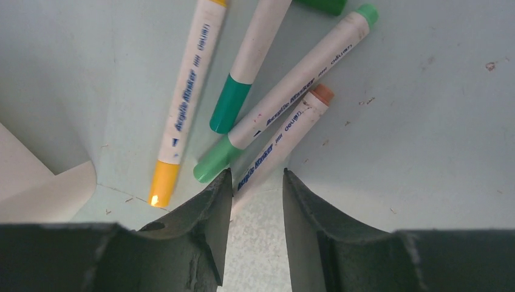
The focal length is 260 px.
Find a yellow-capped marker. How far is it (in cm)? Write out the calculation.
Pixel: (188, 75)
Opposite edges: (172, 98), (196, 105)
Size in the image = √((196 - 172)² + (105 - 98)²) = 25 px
Actual size ≈ 1.3 cm
Depth = focal length × actual size / size in the image = 260 × 1.3 / 25 = 13.5 cm
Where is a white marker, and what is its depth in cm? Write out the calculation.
Pixel: (310, 109)
Opposite edges: (267, 142), (285, 157)
Size in the image = √((285 - 267)² + (157 - 142)²) = 23 px
Actual size ≈ 1.2 cm
Depth = focal length × actual size / size in the image = 260 × 1.2 / 23 = 13.6 cm
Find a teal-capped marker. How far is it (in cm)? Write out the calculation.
Pixel: (263, 30)
Opposite edges: (236, 58), (259, 69)
Size in the image = √((259 - 236)² + (69 - 58)²) = 25 px
Actual size ≈ 1.2 cm
Depth = focal length × actual size / size in the image = 260 × 1.2 / 25 = 12.5 cm
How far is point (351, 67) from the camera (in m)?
0.132
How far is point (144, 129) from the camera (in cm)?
15.4
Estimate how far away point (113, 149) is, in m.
0.160
